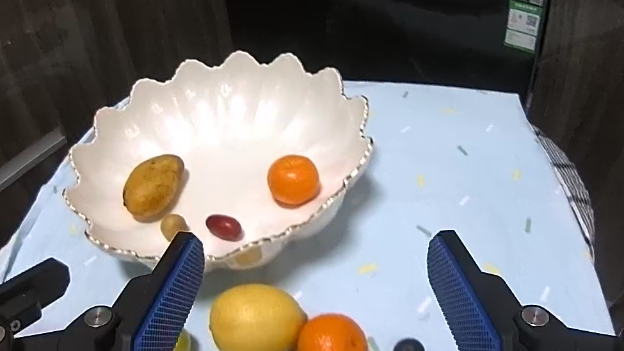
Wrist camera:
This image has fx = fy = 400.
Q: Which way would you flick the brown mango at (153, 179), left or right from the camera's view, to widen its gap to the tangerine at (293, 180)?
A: left
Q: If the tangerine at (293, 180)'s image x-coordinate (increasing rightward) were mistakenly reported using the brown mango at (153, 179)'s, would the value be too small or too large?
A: too small
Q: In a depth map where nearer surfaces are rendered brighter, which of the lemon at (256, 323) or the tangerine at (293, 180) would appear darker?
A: the tangerine
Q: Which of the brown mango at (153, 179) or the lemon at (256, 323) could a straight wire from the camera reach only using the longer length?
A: the brown mango
